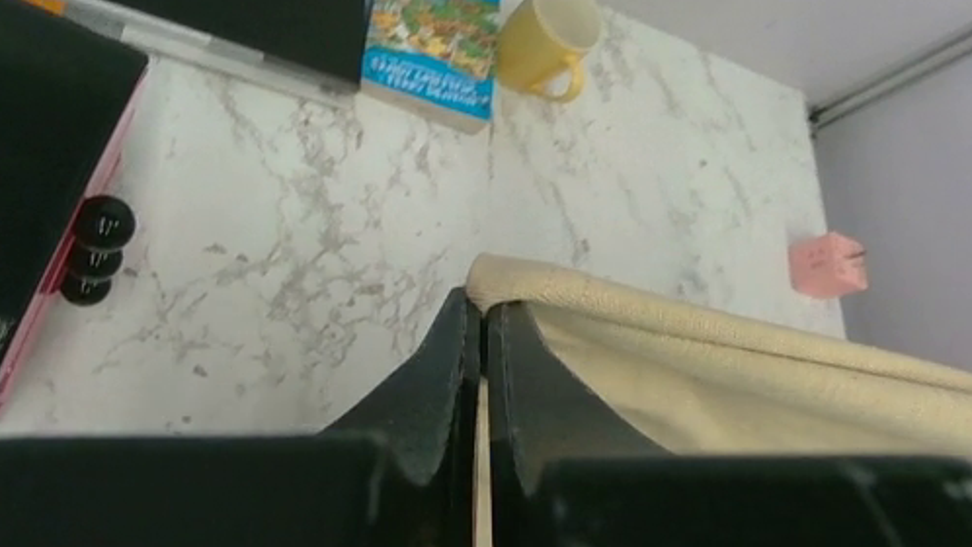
Q: If this photo were flipped top-to-bottom, would the mug be to the right or left of the small pink block seen at 826,264?
(A) left (B) right
A: A
Q: If the mug slid into the small pink block seen at 826,264, which way would the small pink block seen at 826,264 get knocked from the camera's view, right or left?
(A) right (B) left
A: A
Q: Suppose the image is mirrored top-to-bottom; is the small pink block seen at 826,264 then positioned lower in it than the mug?
(A) no (B) yes
A: A
Q: After turning the picture upside down, would the small pink block seen at 826,264 end up nearer the bottom edge than the book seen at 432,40?
(A) no (B) yes
A: A
